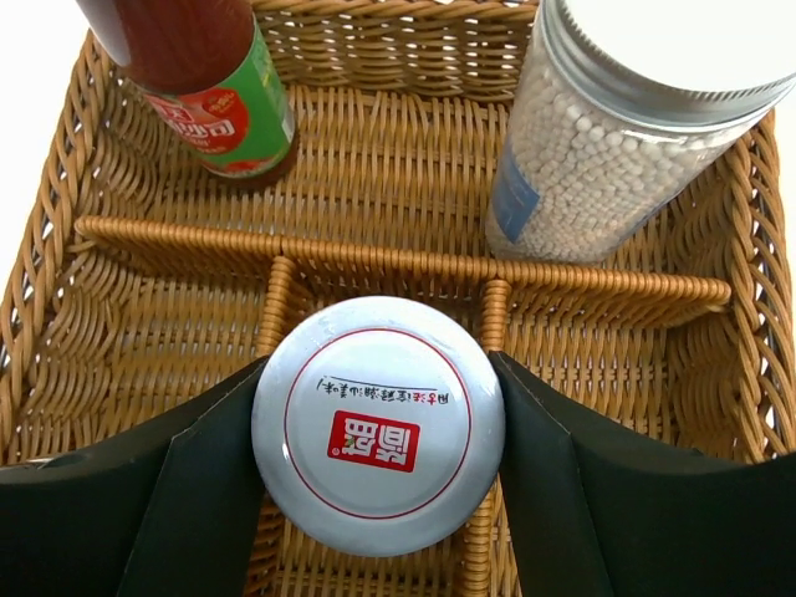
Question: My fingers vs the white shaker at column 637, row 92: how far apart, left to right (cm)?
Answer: Looks like 5.3cm to the right.

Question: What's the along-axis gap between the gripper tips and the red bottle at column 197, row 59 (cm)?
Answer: It's 8.5cm.

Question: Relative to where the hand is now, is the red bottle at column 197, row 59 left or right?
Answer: That's left.

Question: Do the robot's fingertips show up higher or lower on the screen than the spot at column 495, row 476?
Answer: In the 2D image, the robot's fingertips appear higher than the spot at column 495, row 476.

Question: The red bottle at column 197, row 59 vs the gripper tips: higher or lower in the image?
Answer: The red bottle at column 197, row 59 is higher in the image.

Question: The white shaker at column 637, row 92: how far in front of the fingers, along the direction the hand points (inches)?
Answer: About 0.5in along the axis.

